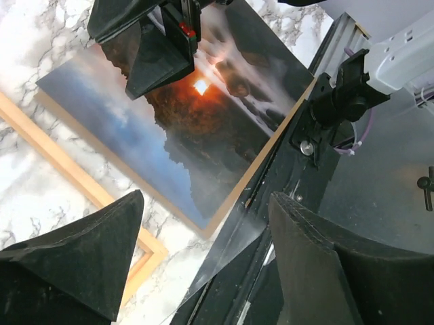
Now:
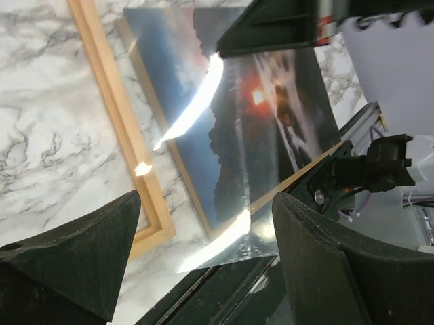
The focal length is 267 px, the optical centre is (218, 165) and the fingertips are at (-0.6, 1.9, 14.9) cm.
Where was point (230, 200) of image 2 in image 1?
[209, 195]
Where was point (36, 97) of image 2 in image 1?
[3, 198]
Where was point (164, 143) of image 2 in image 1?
[127, 178]
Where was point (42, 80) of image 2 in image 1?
[0, 181]
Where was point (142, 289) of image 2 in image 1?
[160, 303]
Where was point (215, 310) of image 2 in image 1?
[236, 292]
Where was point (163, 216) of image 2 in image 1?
[151, 242]
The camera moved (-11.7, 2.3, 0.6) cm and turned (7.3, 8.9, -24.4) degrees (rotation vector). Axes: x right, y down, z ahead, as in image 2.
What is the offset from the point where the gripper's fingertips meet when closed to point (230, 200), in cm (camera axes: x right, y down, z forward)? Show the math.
Match in image 1: (209, 195)
Lens distortion: small
With the camera's turn undone = (209, 195) rotated by (-7.3, -8.9, 24.4) degrees = (148, 214)
Parallax in x = 148 − 230 = -82 px
Pixels from centre = 148 − 218 = -70 px
Depth = (focal length × move right − pixels from centre × move ahead) ÷ parallax = (267 × (-11.7) − (-70) × 0.6) ÷ (-82) = (-3123.9 − (-42)) ÷ (-82) = -3081.9 ÷ (-82) = 37.6 cm
Right of the camera = (x − centre x) × depth ÷ focal length = (230 − 218) × 37.6 ÷ 267 = 1.7 cm
Down from the camera = (y − centre y) × depth ÷ focal length = (200 − 165) × 37.6 ÷ 267 = 4.9 cm
From the fingertips = (right, down, depth) − fingertips = (1.7, 4.9, 37.6) − (-0.6, 1.9, 14.9) = (2.3, 3.0, 22.7) cm
Between the fingers? no
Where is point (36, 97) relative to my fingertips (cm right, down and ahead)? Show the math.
Match in image 1: (3, 198)
Lens distortion: small
With the camera's turn undone = (3, 198) rotated by (-7.3, -8.9, 24.4) degrees = (-76, 123)
Parallax in x = -76 − 36 = -112 px
Pixels from centre = -76 − 218 = -294 px
Depth = (focal length × move right − pixels from centre × move ahead) ÷ parallax = (267 × (-11.7) − (-294) × 0.6) ÷ (-112) = (-3123.9 − (-176.4)) ÷ (-112) = -2947.5 ÷ (-112) = 26.3 cm
Right of the camera ≈ -18.3 cm
Down from the camera ≈ -6.8 cm
From the fingertips = (right, down, depth) − fingertips = (-18.3, -6.8, 26.3) − (-0.6, 1.9, 14.9) = (-17.7, -8.7, 11.4) cm
Between the fingers? no
